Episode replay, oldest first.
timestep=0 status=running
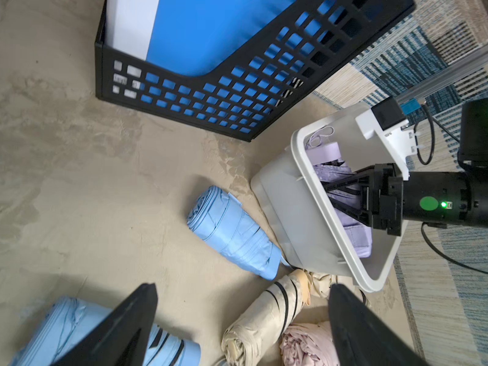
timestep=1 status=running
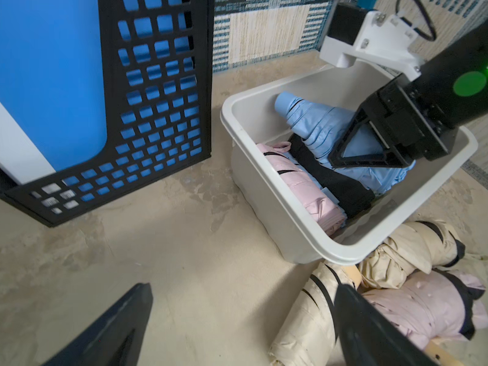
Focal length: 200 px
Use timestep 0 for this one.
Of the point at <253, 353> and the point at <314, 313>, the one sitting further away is the point at <314, 313>.
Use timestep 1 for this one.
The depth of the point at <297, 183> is 26.7cm.
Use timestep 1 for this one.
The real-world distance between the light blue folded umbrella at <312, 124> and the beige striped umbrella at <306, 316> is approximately 20.9cm.
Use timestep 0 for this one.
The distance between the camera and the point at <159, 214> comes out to 28.0cm.
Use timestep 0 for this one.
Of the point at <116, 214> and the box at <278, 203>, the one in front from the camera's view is the point at <116, 214>.
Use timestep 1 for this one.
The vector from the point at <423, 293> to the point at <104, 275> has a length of 40.2cm.
